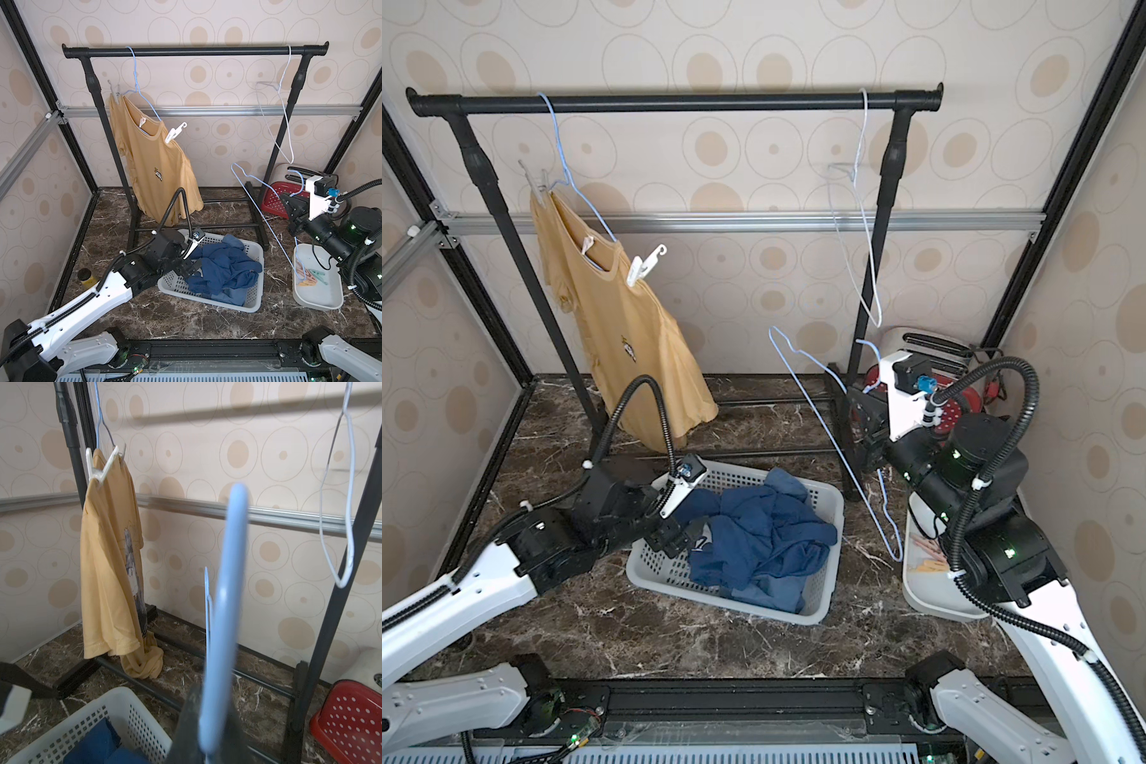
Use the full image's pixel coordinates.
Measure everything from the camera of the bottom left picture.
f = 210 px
1. In the actual world, the point at [133, 690] is how far from the point at [193, 570]?
About 38.4 centimetres.
2. Estimate the true distance between the point at [147, 600] and the point at [244, 706].
About 57.7 centimetres.
3. Distance from the point at [313, 717] to the point at [296, 500]?
About 47.4 centimetres.
4. Checking: how far is the point at [244, 706] from my camera right now?
About 54.1 centimetres.
